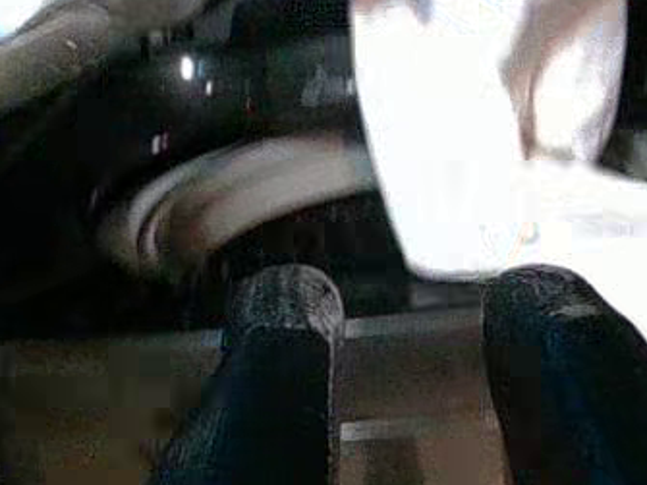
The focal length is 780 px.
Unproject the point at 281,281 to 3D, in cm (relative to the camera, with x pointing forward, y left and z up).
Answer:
(9.8, 0.5, -0.5)

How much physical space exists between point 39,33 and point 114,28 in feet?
0.081

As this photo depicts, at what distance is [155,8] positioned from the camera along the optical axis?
0.863ft

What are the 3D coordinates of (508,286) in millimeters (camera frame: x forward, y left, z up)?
(96, -23, -6)

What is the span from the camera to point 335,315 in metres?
0.094

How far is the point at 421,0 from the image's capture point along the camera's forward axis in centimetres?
31.8

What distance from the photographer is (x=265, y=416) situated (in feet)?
0.225

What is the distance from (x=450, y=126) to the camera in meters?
0.344

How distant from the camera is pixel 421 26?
32.4 centimetres

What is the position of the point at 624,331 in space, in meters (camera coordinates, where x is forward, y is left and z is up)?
(0.079, -0.031, -0.009)

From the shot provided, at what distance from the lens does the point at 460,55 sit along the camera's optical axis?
0.331 metres

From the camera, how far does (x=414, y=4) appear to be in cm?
31.9

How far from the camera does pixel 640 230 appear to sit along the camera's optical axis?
32.5 cm
